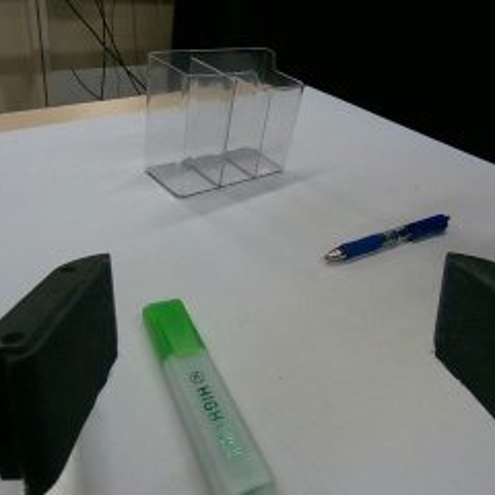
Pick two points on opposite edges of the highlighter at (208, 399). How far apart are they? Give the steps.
True size ≈ 2.5 cm
Endpoints: (180, 414), (228, 390)
Size in pixels = √((228 - 180)² + (414 - 390)²) = 54 px
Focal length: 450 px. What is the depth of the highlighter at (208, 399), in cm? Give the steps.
Depth = focal length × true size / size in pixels = 450 × 2.5 / 54 = 20.8 cm
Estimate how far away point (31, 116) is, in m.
0.516
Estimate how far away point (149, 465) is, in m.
0.193
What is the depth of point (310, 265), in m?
0.328
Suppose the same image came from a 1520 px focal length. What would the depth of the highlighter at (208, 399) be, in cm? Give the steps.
Depth = focal length × true size / size in pixels = 1520 × 2.5 / 54 = 70.4 cm
